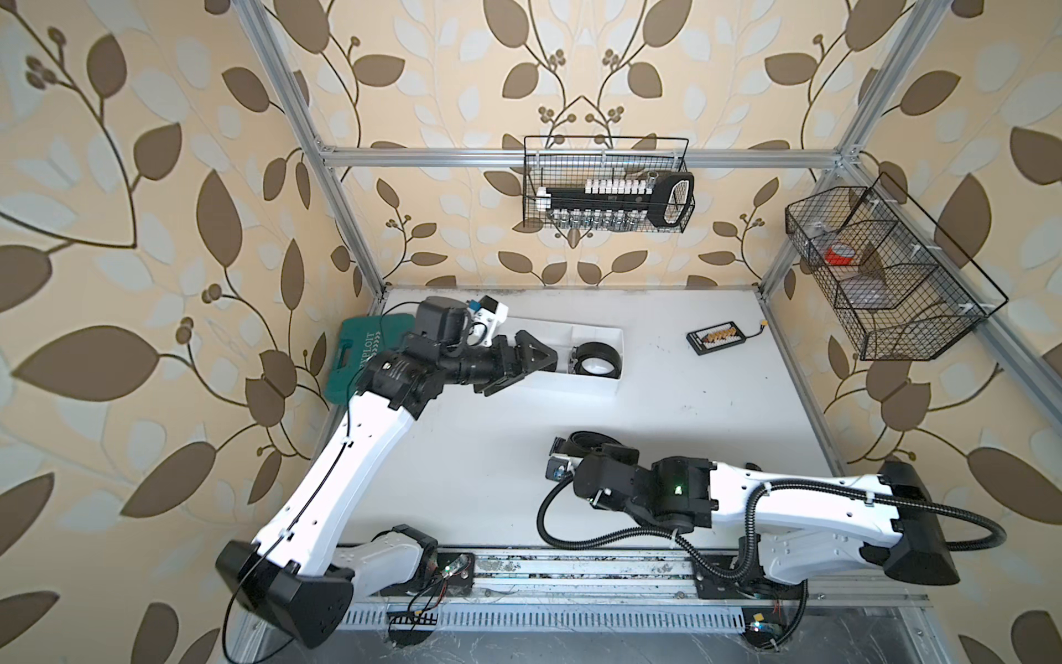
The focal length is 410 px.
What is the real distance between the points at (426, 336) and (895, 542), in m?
0.563
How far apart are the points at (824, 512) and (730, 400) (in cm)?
57.4
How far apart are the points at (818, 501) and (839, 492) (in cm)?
2.4
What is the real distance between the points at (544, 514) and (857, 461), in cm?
77.9
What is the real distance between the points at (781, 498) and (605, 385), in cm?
53.1
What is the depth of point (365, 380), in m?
0.480
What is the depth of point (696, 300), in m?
1.194
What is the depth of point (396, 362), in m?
0.490
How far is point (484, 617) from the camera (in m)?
0.718
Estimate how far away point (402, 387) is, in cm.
47.2
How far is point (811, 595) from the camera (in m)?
0.738
